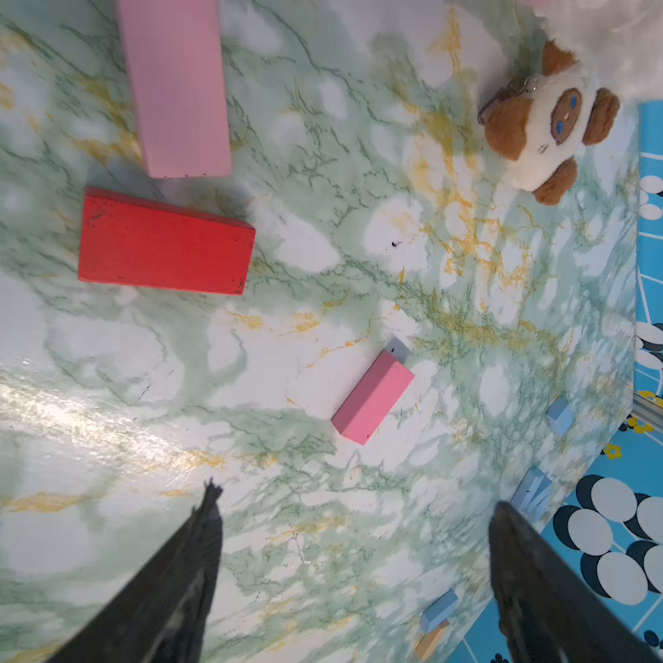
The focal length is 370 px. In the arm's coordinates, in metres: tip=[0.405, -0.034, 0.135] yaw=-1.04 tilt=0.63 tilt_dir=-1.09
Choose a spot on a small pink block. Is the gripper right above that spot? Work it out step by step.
Small pink block: at (374, 396)
Spot straight below the gripper: (205, 322)
Gap right in the picture ~ 0.099 m
Gap up in the picture ~ -0.085 m
Picture right, in the arm's axes = (cos(yaw), sin(yaw)) = (cos(-1.04), sin(-1.04)) = (0.506, -0.862)
Picture up, in the arm's axes = (-sin(yaw), cos(yaw)) = (0.862, 0.506)
Move = gap right * picture right + gap up * picture up = 0.099 * (0.506, -0.862) + (-0.085) * (0.862, 0.506) = (-0.023, -0.128) m
Target = tip + move = (0.405, -0.034) + (-0.023, -0.128) = (0.382, -0.162) m
Length of the move = sqrt((-0.023)**2 + (-0.128)**2) = 0.130 m
Lined up (within 0.02 m)? 0.130 >= 0.02, so no
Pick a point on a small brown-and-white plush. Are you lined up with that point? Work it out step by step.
Small brown-and-white plush: at (558, 116)
Spot straight below the gripper: (205, 322)
Gap right in the picture ~ 0.213 m
Gap up in the picture ~ 0.080 m
Picture right, in the arm's axes = (cos(yaw), sin(yaw)) = (cos(-1.04), sin(-1.04)) = (0.506, -0.862)
Picture up, in the arm's axes = (-sin(yaw), cos(yaw)) = (0.862, 0.506)
Move = gap right * picture right + gap up * picture up = 0.213 * (0.506, -0.862) + 0.080 * (0.862, 0.506) = (0.177, -0.143) m
Target = tip + move = (0.405, -0.034) + (0.177, -0.143) = (0.582, -0.177) m
Length of the move = sqrt(0.177**2 + (-0.143)**2) = 0.228 m
Lined up (within 0.02 m)? 0.228 >= 0.02, so no
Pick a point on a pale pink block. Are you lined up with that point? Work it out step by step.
Pale pink block: at (172, 33)
Spot straight below the gripper: (205, 322)
Gap right in the picture ~ 0.004 m
Gap up in the picture ~ 0.108 m
Picture right, in the arm's axes = (cos(yaw), sin(yaw)) = (cos(-1.04), sin(-1.04)) = (0.506, -0.862)
Picture up, in the arm's axes = (-sin(yaw), cos(yaw)) = (0.862, 0.506)
Move = gap right * picture right + gap up * picture up = 0.004 * (0.506, -0.862) + 0.108 * (0.862, 0.506) = (0.095, 0.051) m
Target = tip + move = (0.405, -0.034) + (0.095, 0.051) = (0.500, 0.017) m
Length of the move = sqrt(0.095**2 + 0.051**2) = 0.108 m
Lined up (within 0.02 m)? 0.108 >= 0.02, so no
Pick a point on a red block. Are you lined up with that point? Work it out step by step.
Red block: at (150, 245)
Spot straight below the gripper: (205, 322)
Gap right in the picture ~ -0.017 m
Gap up in the picture ~ 0.044 m
Picture right, in the arm's axes = (cos(yaw), sin(yaw)) = (cos(-1.04), sin(-1.04)) = (0.506, -0.862)
Picture up, in the arm's axes = (-sin(yaw), cos(yaw)) = (0.862, 0.506)
Move = gap right * picture right + gap up * picture up = -0.017 * (0.506, -0.862) + 0.044 * (0.862, 0.506) = (0.029, 0.037) m
Target = tip + move = (0.405, -0.034) + (0.029, 0.037) = (0.434, 0.003) m
Length of the move = sqrt(0.029**2 + 0.037**2) = 0.047 m
Lined up (within 0.02 m)? 0.047 >= 0.02, so no
